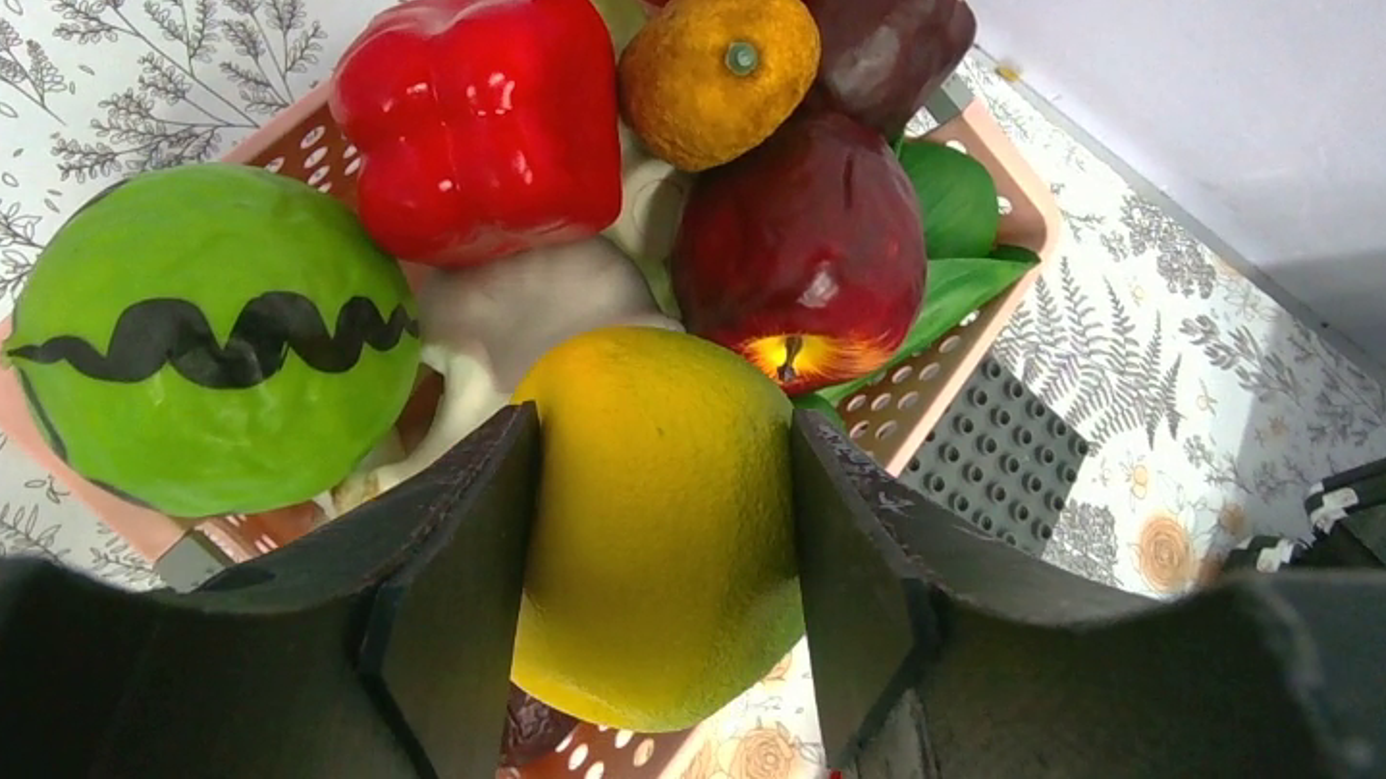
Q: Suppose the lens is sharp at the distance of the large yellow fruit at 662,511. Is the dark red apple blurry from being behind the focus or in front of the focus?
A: behind the focus
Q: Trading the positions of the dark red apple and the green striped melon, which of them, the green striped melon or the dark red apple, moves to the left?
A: the dark red apple
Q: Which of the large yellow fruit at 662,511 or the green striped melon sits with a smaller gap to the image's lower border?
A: the large yellow fruit
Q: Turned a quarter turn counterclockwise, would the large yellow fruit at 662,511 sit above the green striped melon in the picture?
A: yes
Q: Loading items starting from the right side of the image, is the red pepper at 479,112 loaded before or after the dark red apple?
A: after
